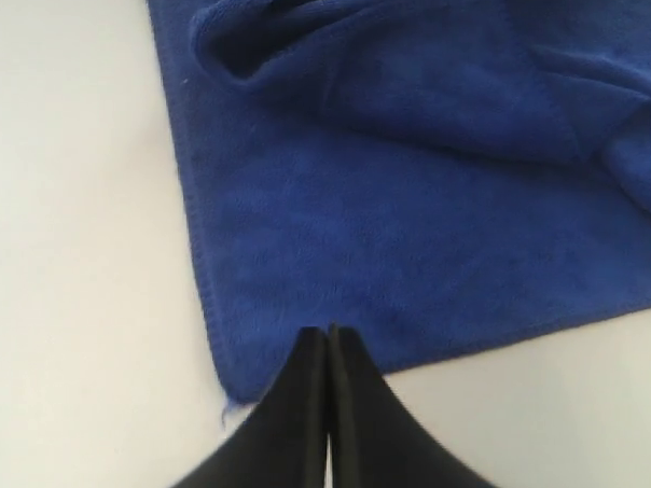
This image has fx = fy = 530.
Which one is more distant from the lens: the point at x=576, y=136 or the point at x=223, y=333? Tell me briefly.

I'd go with the point at x=576, y=136.

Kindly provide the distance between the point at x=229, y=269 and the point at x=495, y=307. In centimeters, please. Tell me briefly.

Close to 12.0 cm.

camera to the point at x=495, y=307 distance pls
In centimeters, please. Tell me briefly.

About 24.1 cm.

